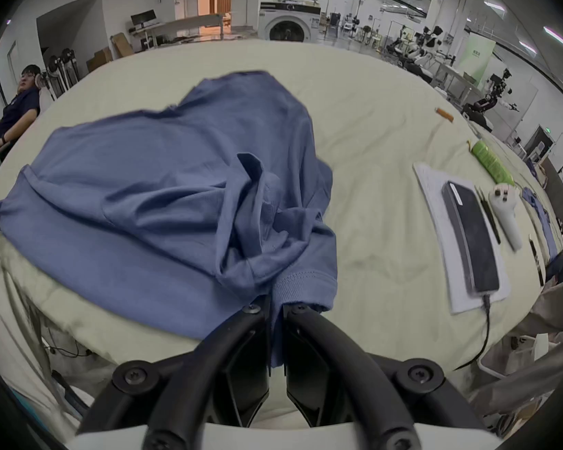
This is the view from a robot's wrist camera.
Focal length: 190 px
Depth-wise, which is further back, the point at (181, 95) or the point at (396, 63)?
point at (396, 63)

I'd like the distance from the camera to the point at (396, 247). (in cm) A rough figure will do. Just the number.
18

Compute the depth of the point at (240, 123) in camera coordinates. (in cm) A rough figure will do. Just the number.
20

